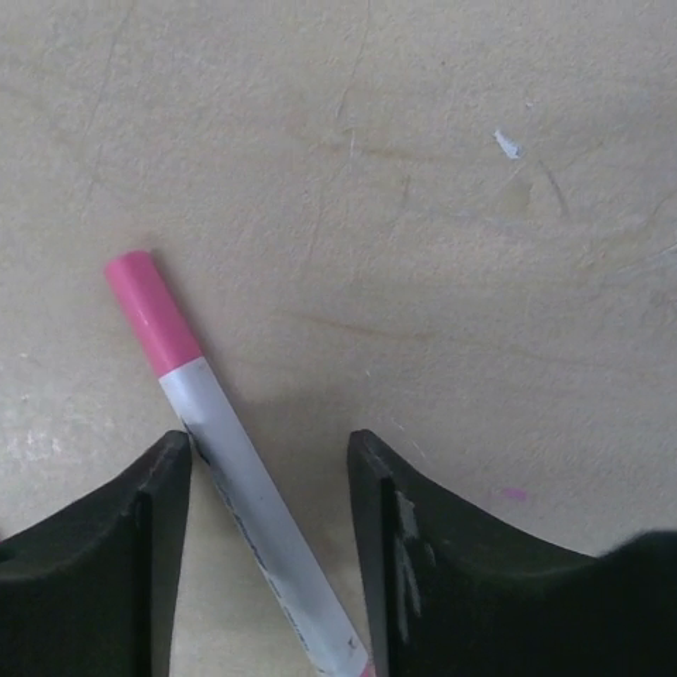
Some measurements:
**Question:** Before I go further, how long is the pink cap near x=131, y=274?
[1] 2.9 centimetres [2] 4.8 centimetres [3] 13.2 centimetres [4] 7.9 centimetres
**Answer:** 1

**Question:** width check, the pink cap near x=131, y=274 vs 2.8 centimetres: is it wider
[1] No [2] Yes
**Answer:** 1

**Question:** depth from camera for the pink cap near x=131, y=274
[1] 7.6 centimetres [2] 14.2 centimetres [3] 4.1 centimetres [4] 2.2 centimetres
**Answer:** 2

